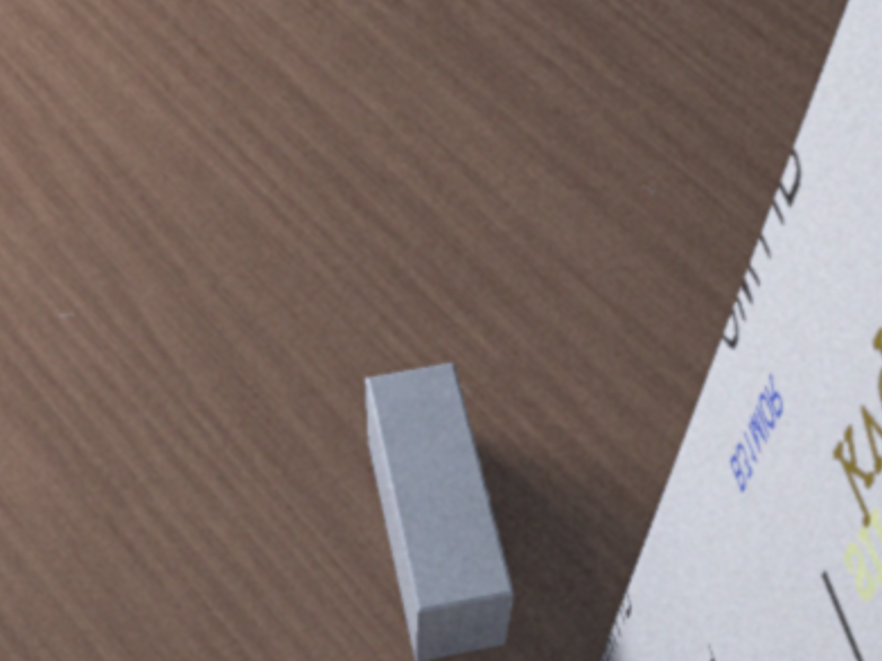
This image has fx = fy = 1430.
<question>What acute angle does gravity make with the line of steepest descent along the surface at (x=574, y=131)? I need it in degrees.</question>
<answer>90</answer>
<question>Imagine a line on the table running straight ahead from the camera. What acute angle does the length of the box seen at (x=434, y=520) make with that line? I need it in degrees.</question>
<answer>15</answer>
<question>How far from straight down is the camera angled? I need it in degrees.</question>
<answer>31</answer>
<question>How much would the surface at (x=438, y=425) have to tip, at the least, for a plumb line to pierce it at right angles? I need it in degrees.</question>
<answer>0</answer>
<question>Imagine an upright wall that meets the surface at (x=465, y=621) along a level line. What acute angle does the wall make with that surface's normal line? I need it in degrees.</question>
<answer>90</answer>
